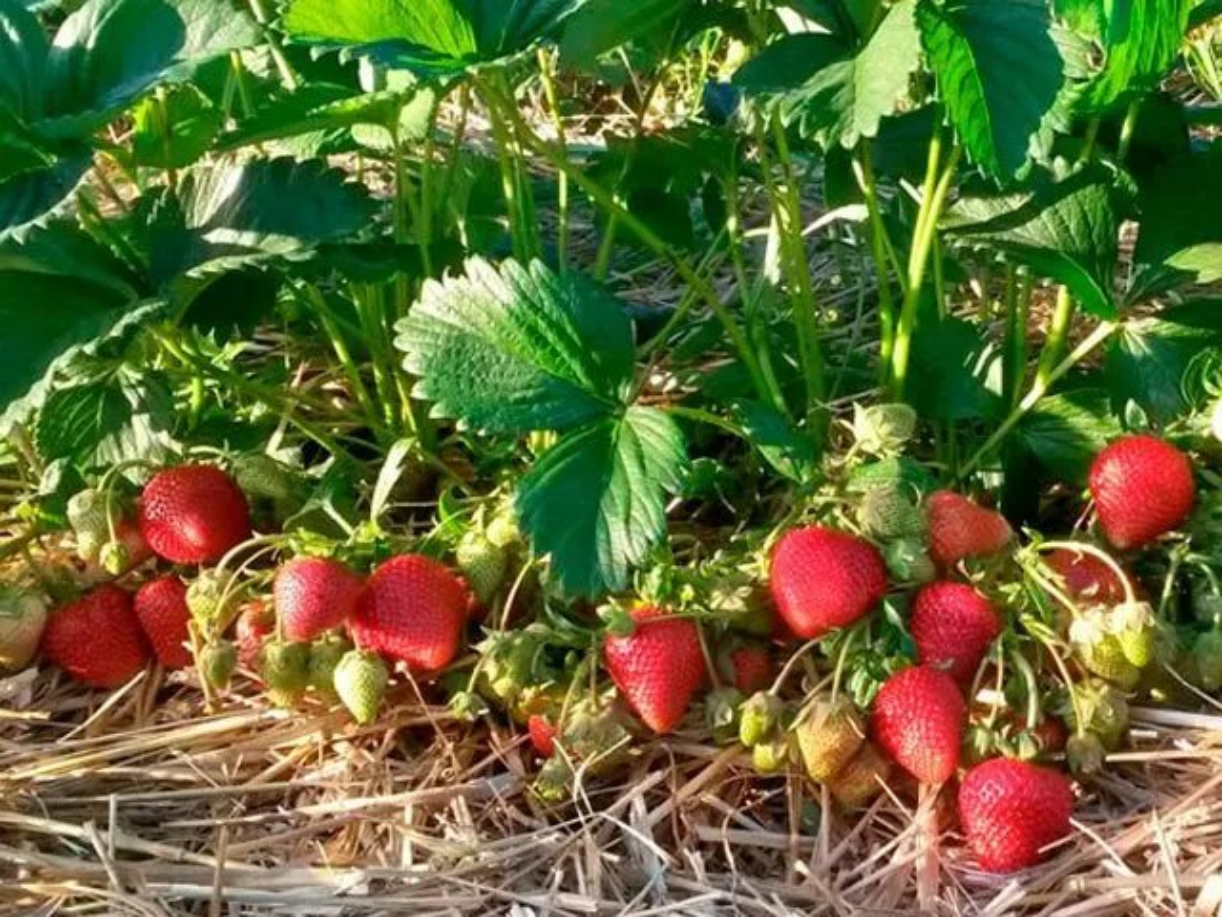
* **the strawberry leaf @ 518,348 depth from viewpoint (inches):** 36.4
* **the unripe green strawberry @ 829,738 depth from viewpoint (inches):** 35.5
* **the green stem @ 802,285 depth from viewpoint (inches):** 39.5
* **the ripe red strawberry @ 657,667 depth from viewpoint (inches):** 36.2
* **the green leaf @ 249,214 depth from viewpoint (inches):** 38.5
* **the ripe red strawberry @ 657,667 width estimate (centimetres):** 3.1
